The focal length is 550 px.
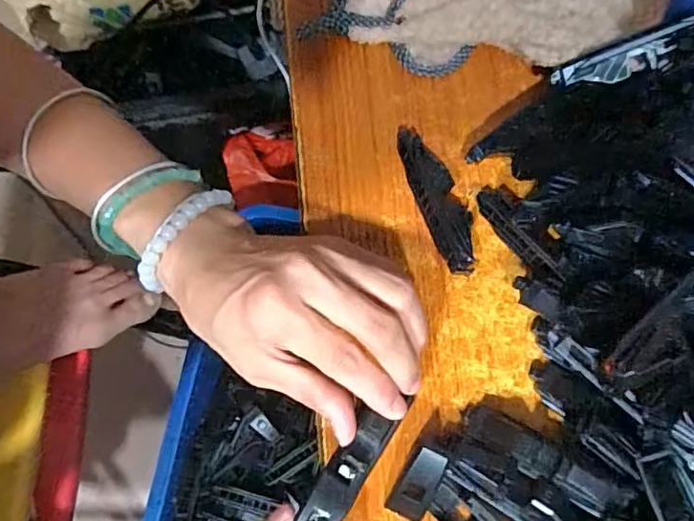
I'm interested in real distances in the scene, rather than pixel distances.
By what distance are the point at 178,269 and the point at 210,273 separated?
0.03 metres

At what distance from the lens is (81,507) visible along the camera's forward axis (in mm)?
818

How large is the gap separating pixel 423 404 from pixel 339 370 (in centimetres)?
6.0

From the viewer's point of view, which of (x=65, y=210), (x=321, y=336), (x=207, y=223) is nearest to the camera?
(x=321, y=336)

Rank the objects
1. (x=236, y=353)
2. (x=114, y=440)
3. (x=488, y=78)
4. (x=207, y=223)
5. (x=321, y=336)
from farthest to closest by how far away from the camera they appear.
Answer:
1. (x=114, y=440)
2. (x=488, y=78)
3. (x=207, y=223)
4. (x=236, y=353)
5. (x=321, y=336)

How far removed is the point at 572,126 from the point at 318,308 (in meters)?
0.16

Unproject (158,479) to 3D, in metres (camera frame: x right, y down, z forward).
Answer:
(-0.184, 0.218, 0.567)

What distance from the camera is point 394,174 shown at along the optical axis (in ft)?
0.99

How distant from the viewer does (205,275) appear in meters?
0.26

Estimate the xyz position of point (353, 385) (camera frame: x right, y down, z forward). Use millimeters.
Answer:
(4, 54, 236)

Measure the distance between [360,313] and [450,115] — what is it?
0.475 ft

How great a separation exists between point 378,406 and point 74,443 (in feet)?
1.44

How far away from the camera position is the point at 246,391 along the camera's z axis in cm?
60.2

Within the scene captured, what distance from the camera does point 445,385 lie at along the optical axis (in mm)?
269

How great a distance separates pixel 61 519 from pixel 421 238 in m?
0.47

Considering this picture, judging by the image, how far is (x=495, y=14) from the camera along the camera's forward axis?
11.51 inches

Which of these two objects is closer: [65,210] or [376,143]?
[376,143]

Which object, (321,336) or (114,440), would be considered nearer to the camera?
(321,336)

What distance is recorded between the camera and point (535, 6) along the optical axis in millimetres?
289

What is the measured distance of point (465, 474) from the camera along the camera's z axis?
0.24 metres

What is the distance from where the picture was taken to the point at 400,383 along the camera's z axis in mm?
245

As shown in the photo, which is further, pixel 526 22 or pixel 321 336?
pixel 526 22

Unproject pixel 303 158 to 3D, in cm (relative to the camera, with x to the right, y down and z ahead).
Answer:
(-2.2, -5.6, 30.6)
